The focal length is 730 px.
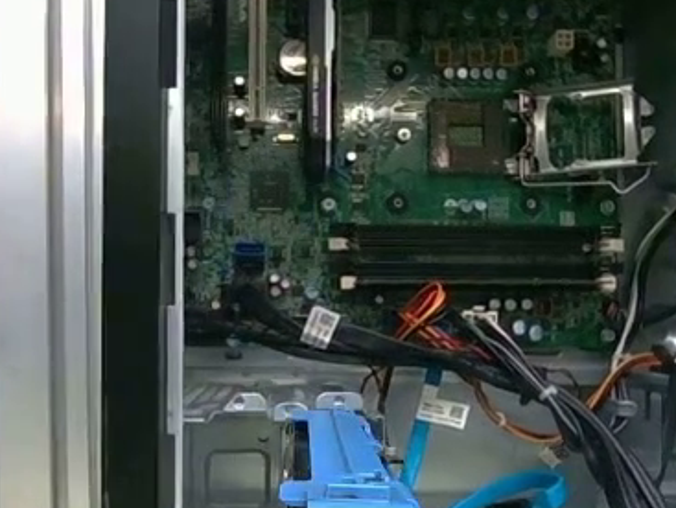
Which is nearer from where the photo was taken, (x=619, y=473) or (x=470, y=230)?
(x=619, y=473)

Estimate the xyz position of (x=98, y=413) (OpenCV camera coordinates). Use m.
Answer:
(-0.139, 0.092, 0.411)

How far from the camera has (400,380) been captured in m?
0.418

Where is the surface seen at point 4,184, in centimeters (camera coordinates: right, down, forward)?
(-19.3, -4.0, 41.6)

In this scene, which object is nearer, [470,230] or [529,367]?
[529,367]

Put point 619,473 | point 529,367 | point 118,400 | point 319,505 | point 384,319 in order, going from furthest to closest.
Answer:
point 384,319
point 529,367
point 619,473
point 118,400
point 319,505

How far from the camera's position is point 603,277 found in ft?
1.326

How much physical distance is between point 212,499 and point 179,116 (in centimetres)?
23.9

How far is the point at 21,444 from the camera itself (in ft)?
1.327

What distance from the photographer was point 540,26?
1.401 feet

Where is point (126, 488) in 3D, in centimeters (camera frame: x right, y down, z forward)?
(-7.1, 7.9, 23.7)

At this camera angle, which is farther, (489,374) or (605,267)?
(605,267)

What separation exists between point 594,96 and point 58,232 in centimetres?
31.5

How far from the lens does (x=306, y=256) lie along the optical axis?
0.403 metres

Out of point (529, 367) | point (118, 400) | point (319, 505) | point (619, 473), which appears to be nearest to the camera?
point (319, 505)

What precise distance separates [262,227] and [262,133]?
0.171 ft

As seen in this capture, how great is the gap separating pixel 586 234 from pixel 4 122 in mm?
337

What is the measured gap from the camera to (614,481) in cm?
31.6

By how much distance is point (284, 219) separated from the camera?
40.7cm

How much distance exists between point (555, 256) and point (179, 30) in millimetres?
242

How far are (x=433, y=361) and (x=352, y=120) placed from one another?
14.9 cm

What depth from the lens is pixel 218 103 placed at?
40.5 centimetres

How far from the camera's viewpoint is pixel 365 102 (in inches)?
16.39
